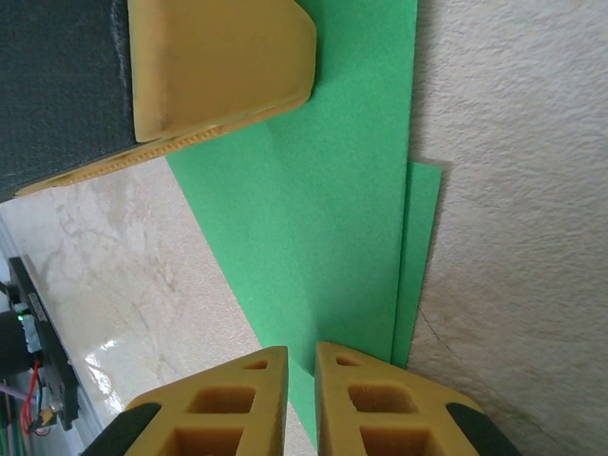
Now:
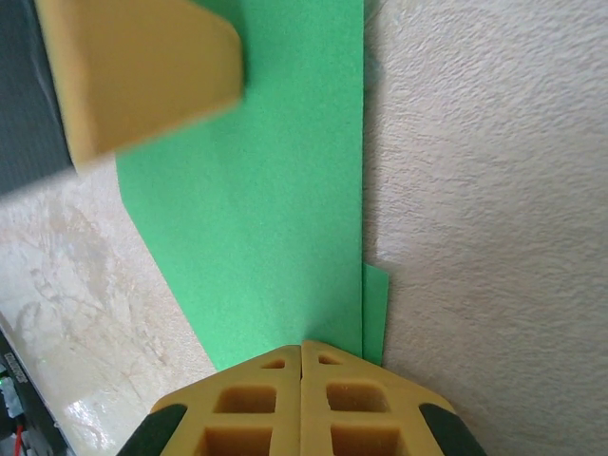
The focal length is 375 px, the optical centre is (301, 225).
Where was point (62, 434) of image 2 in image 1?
[74, 371]
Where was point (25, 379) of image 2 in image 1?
[45, 318]
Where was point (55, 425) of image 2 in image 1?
[69, 362]
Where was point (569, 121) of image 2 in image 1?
out of view
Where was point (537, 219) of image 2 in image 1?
[577, 81]
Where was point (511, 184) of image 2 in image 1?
[551, 43]
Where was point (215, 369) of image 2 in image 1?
[221, 290]
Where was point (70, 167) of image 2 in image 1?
moved
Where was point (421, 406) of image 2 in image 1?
on the gripper
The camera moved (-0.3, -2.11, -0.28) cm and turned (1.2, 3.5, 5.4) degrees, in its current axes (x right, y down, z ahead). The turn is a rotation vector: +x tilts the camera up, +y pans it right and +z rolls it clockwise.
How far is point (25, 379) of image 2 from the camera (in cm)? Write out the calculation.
Same point in image 1: (45, 318)
Lens distortion: small
Corrected for the turn = (45, 318) rotated by (-1.2, -3.5, -5.4) degrees = (19, 357)
Disparity in y = 357 − 379 = -22 px
Pixels from centre = 357 − 225 = 132 px
Depth = (focal length × move down − pixels from centre × move ahead) / disparity = (375 × (-2.11) − 132 × (-0.28)) / (-22) = (-791.25 − (-36.96)) / (-22) = -754.29 / (-22) = 34.3 cm
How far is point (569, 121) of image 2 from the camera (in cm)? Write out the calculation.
Same point in image 1: out of view, so can't triangulate
Estimated depth ≈ 5.1 cm
